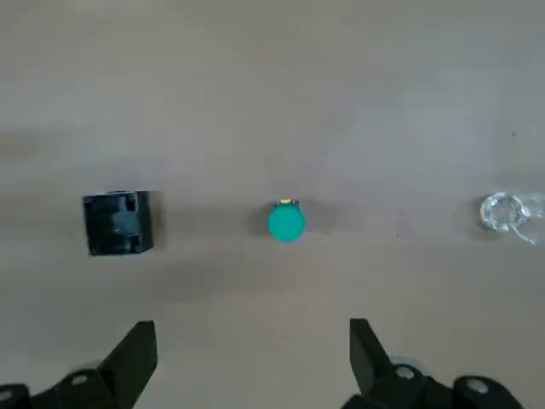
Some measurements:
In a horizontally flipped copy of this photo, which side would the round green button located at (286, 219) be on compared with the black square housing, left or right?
left
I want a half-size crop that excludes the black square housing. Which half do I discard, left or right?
left
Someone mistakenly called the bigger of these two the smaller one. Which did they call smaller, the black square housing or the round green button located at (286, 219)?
the black square housing
